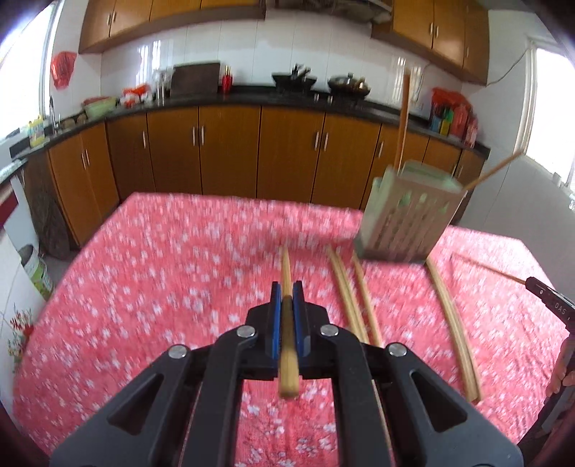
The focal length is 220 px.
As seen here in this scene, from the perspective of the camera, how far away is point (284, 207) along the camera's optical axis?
0.391 m

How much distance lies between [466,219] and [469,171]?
48.5 cm

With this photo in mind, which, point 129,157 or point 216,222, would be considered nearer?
point 216,222

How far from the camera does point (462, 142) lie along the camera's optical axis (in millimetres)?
1287

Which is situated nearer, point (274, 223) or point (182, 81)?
point (274, 223)

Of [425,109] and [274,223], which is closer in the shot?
[274,223]

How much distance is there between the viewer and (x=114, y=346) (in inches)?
6.03

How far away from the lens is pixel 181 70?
1.232 m

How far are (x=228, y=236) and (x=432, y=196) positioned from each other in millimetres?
287

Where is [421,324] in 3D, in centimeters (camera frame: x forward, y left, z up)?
(22.0, -16.7, -11.2)

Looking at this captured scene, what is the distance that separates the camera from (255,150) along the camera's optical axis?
4.107ft

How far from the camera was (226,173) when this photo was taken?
52.47 inches

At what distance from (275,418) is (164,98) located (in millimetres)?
1953

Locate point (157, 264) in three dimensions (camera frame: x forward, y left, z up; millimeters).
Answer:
(253, 169, -39)

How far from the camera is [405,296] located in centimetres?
25.7

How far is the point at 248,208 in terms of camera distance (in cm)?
37.9

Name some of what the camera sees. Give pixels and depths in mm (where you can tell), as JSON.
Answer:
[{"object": "chopstick", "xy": [286, 272]}, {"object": "holder", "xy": [408, 219], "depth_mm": 259}]

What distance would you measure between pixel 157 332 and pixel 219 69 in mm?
1799
